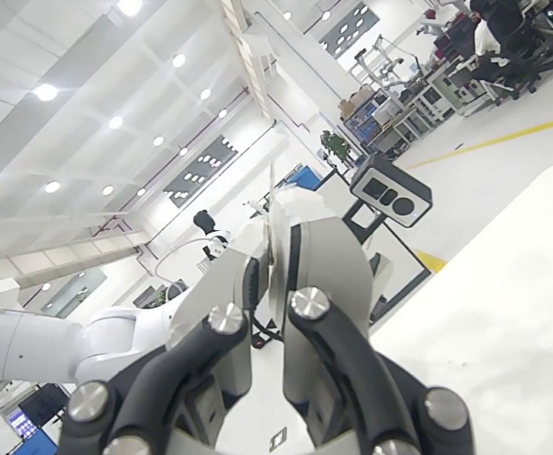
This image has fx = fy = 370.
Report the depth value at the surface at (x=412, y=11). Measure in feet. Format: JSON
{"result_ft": 19.7}
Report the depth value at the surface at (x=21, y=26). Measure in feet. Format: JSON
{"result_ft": 8.4}
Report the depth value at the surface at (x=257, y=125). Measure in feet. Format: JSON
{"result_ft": 19.9}
